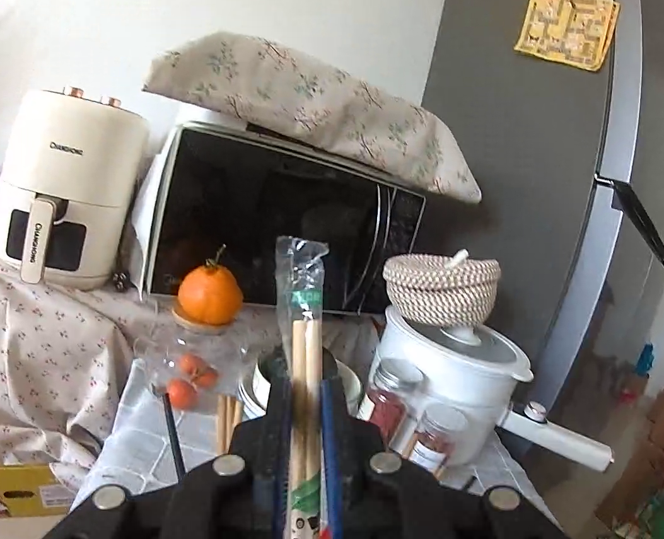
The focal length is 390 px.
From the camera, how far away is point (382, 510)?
68mm

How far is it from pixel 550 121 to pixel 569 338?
0.427 meters

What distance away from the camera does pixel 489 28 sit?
79.2cm

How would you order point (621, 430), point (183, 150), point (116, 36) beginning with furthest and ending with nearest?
1. point (621, 430)
2. point (116, 36)
3. point (183, 150)

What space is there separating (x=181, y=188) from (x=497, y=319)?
0.625 m

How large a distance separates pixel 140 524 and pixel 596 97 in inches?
33.44

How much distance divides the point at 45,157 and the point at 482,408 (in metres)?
0.696

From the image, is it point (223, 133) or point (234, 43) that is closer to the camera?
point (234, 43)

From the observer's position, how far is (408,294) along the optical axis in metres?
0.522

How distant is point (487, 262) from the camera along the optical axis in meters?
0.509

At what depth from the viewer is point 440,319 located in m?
0.501

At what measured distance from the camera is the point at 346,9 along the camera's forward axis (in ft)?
2.706

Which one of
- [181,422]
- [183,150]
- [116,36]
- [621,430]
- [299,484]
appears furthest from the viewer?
[621,430]

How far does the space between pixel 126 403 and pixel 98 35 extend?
71.7 centimetres

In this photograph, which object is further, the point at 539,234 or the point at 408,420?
the point at 539,234

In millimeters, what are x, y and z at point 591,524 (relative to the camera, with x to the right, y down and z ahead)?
(822, 759, 795)

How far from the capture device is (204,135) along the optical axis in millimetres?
478

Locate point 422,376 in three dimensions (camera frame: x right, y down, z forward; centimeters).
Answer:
(11.2, 13.0, 45.6)

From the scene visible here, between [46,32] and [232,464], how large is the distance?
2.947 feet

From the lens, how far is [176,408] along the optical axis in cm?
45.8

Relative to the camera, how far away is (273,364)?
49.8cm

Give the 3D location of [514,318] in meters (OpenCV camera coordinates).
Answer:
(0.361, 0.090, 0.699)

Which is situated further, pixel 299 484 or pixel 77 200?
pixel 77 200
